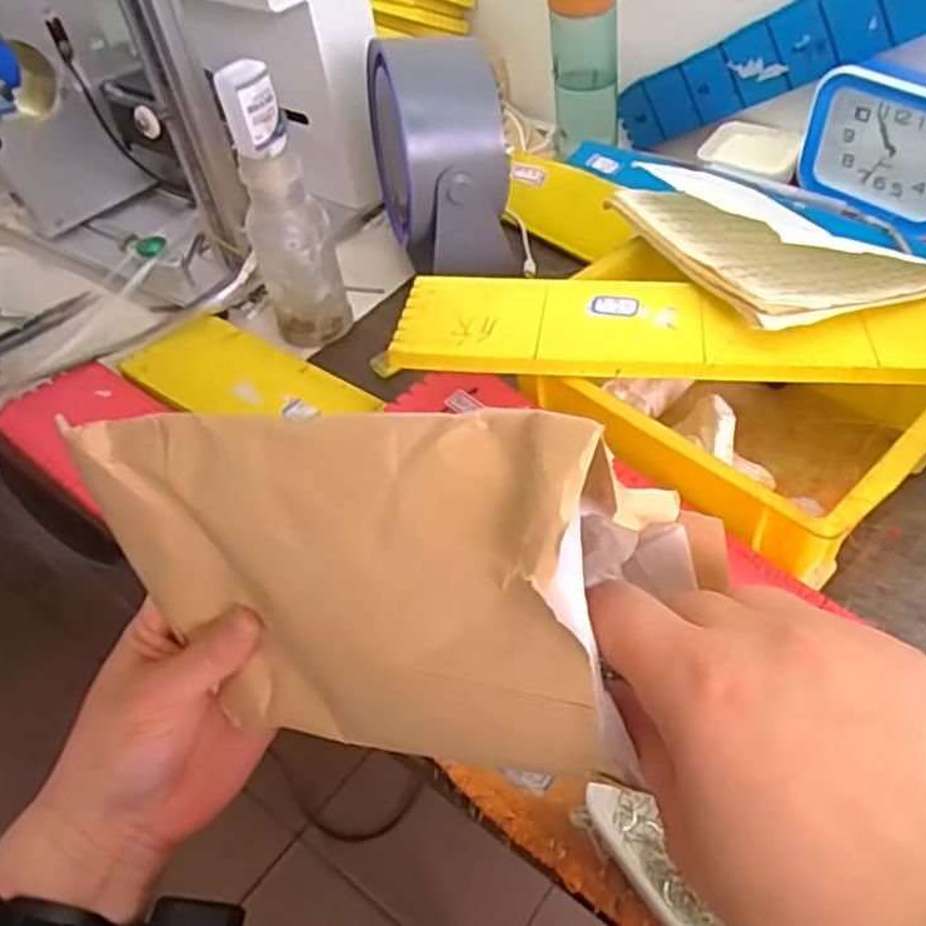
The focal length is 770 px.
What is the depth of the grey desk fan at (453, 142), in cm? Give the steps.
Edge pixels: (427, 38), (454, 276)
Real span ≈ 18.4 cm
Span in the image = √((454 - 427)² + (276 - 38)²) = 240 px
Distance = focal length · real span / span in the image = 770 · 18.4 / 240 = 59.0 cm
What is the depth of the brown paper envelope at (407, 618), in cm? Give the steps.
Edge pixels: (61, 433), (677, 509)
Real span ≈ 21.7 cm
Span in the image = √((677 - 61)² + (509 - 433)²) = 621 px
Distance = focal length · real span / span in the image = 770 · 21.7 / 621 = 26.9 cm
